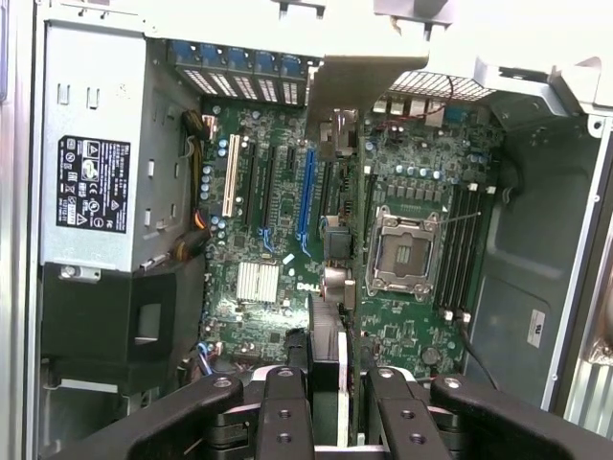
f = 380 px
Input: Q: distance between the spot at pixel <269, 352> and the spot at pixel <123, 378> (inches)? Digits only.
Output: 7.0
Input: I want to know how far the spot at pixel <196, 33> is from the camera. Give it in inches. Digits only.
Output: 9.8
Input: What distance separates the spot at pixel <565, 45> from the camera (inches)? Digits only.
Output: 16.3
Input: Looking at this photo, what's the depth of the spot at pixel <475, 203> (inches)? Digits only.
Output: 16.3
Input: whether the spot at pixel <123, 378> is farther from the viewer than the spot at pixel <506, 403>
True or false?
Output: true
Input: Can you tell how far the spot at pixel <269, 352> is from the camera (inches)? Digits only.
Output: 17.1
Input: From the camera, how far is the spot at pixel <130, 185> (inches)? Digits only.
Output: 10.4
